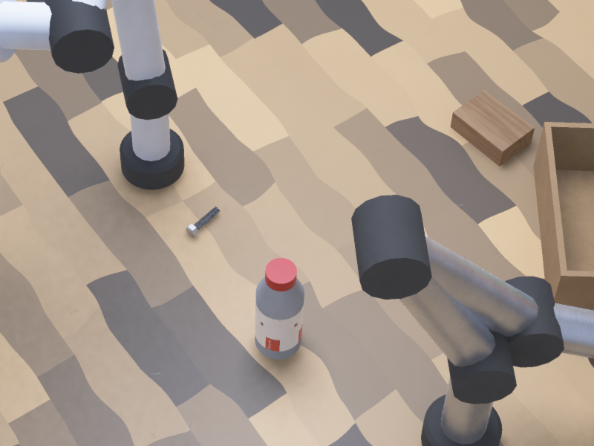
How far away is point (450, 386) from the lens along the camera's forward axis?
1.40 meters

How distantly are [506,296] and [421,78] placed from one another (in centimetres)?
50.9

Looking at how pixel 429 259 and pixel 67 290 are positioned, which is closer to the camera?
pixel 429 259

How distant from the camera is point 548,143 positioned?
1.63 m

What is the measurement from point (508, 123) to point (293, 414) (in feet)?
1.41

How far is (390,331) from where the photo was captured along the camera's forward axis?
1.57 m

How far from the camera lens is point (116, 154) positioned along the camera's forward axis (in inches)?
66.79

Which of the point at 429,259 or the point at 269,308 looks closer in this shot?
the point at 429,259

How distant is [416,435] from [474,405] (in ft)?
0.39

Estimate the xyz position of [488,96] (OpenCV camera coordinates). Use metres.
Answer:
(0.214, -0.142, 1.731)

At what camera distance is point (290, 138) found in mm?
1718

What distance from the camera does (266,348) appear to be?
5.032ft

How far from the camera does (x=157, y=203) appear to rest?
1.66 metres

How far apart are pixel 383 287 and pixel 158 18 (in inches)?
28.03

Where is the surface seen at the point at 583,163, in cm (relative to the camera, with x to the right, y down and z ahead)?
(31.4, -6.5, 169.1)

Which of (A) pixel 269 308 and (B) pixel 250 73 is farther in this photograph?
(B) pixel 250 73

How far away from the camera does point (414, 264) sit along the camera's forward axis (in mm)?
1195
